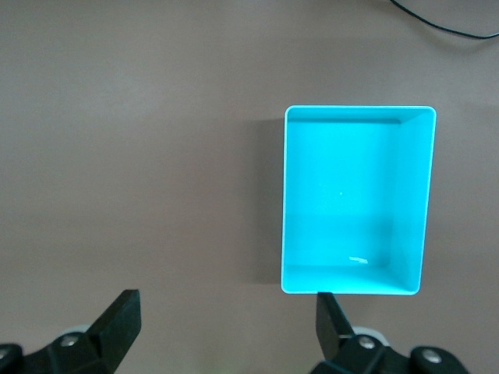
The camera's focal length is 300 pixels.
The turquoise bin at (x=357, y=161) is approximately 9.9 inches in width.
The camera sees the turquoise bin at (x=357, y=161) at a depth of 23.2 inches.
